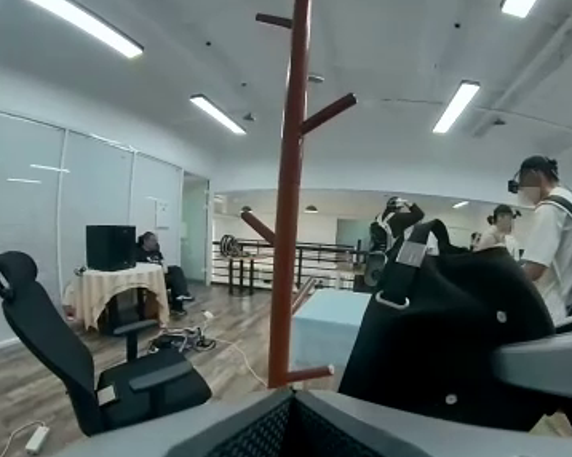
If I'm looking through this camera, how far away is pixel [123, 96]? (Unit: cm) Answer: It's 293.9 centimeters away.
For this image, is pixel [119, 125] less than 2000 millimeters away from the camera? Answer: nope
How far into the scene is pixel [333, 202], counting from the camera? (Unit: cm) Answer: Roughly 484.9 centimeters.
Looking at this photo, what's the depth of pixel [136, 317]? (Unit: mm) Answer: The camera is 2622 millimeters from pixel [136, 317].
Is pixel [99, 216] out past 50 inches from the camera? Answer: yep
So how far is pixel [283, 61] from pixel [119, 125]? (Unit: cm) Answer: Estimated: 245.2 centimeters.
